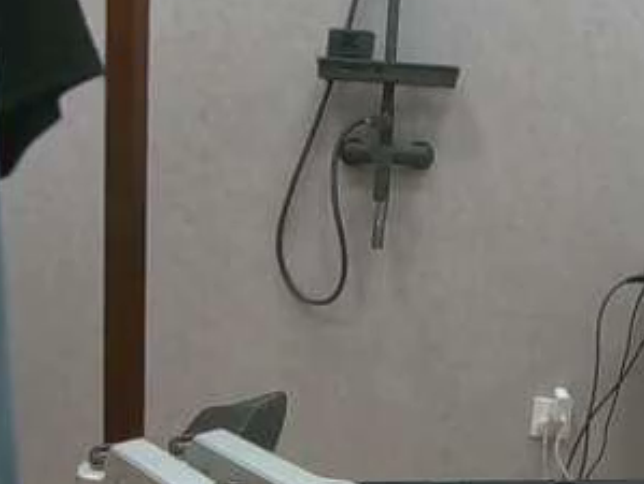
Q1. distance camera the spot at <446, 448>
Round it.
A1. Close to 188 cm.

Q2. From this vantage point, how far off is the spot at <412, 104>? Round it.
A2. Somewhere near 178 cm.

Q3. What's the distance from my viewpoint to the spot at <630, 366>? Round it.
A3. Close to 178 cm.

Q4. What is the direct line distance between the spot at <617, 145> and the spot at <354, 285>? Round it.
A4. Just about 64 cm.

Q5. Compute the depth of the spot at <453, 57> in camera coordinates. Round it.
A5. It's roughly 175 cm from the lens.

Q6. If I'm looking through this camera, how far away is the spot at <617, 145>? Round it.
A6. That's 173 cm.

